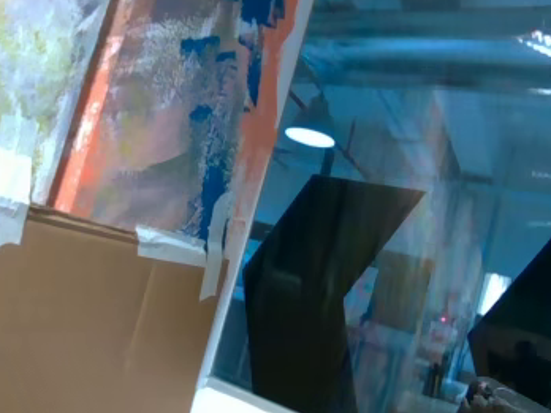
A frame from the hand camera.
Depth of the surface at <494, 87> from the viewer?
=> 86.6 cm
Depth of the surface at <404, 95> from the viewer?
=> 91.8 cm
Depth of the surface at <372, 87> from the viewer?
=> 94.0 cm
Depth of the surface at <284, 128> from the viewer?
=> 99.5 cm
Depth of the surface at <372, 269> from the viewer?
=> 88.7 cm
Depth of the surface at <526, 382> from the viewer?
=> 77.6 cm
